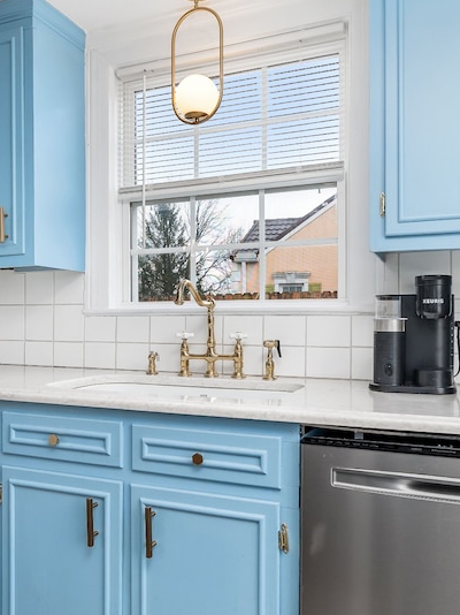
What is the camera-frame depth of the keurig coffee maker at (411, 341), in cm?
180.6
